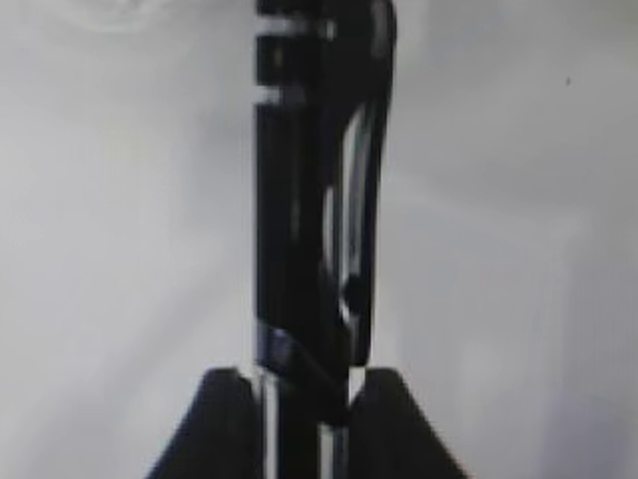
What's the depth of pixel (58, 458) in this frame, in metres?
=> 0.201 m
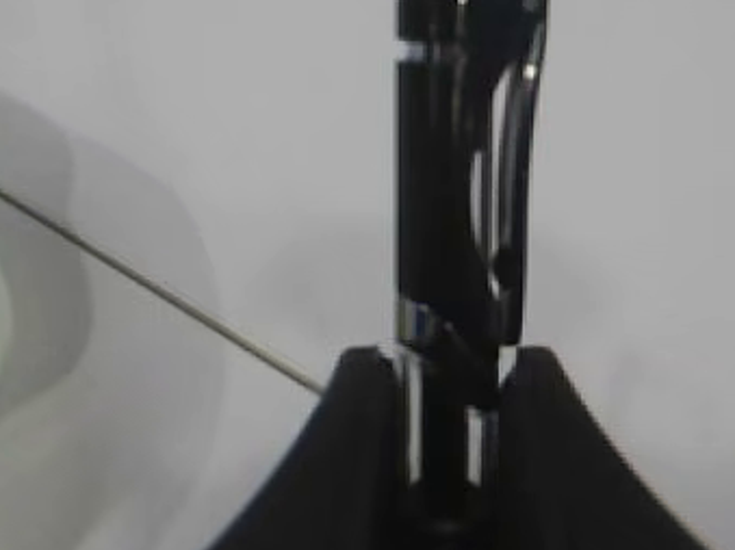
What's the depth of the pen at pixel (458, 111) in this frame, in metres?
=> 0.103 m
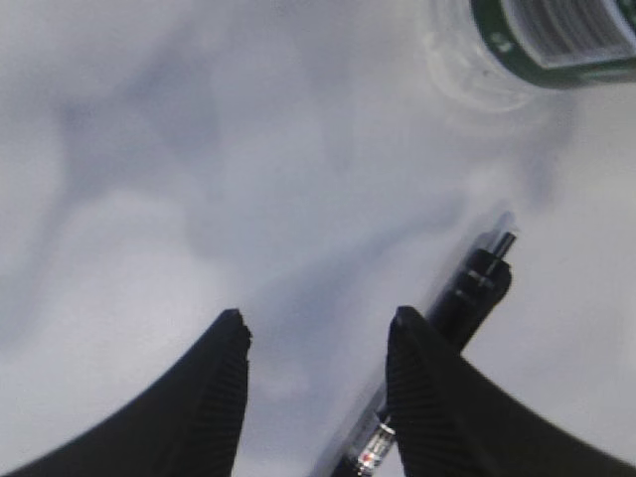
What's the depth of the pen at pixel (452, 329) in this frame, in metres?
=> 0.165 m
